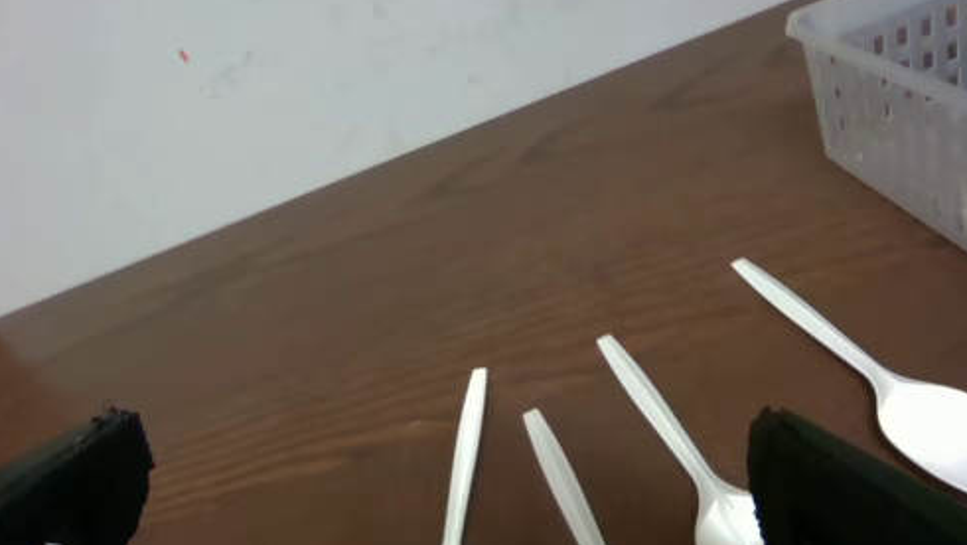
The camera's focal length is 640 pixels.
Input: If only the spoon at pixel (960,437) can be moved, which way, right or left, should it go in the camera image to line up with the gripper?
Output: left
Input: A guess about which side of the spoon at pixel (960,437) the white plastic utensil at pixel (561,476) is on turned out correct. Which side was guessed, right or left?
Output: left
